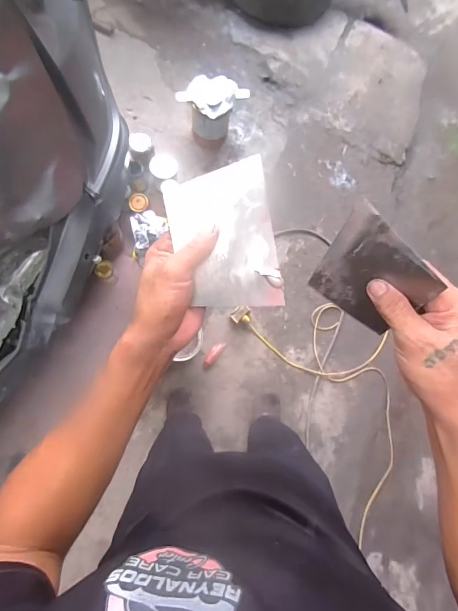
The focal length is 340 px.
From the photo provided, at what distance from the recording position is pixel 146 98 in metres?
1.500

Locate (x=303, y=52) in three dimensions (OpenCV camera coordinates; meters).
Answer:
(0.364, -1.236, 1.658)

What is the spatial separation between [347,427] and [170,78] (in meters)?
1.719

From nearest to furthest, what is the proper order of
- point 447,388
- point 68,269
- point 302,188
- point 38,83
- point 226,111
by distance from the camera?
1. point 447,388
2. point 38,83
3. point 68,269
4. point 226,111
5. point 302,188

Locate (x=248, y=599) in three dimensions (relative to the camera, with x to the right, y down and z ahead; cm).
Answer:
(1.2, 19.1, 22.1)

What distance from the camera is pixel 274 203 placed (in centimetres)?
154.5

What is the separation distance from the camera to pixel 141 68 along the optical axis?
151.9 centimetres

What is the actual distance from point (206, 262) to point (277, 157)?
1436 mm

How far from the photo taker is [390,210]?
5.054ft

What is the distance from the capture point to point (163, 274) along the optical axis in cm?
30.2

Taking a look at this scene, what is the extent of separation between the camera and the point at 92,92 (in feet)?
2.591

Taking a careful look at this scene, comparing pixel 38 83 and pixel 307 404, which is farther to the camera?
pixel 307 404

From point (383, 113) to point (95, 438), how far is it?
1948 mm

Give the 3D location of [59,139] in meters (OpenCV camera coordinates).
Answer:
(-0.388, -0.379, 0.776)

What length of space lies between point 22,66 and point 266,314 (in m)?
1.065

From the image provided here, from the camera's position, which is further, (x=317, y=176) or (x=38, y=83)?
(x=317, y=176)

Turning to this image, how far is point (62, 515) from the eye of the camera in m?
0.318

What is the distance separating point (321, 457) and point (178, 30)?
200.1cm

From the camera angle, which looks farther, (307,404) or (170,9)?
(170,9)

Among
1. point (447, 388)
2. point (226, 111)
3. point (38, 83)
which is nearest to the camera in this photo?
point (447, 388)

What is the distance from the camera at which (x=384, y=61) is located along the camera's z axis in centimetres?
171.5

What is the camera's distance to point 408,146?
1.653m

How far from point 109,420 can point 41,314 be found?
67.9 centimetres
